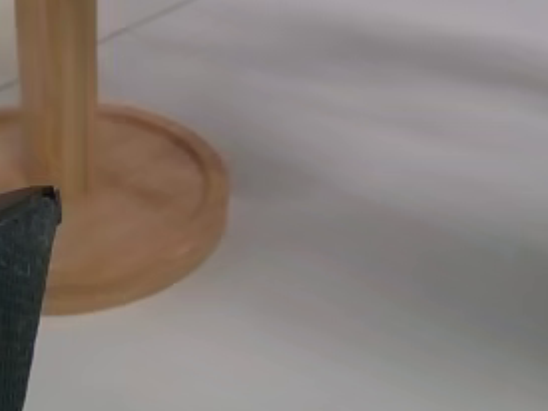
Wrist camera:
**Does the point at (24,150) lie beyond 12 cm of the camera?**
yes

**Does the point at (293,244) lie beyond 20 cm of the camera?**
yes

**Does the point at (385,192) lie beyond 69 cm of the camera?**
no

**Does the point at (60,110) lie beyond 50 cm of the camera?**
no

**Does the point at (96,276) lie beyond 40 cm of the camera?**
no

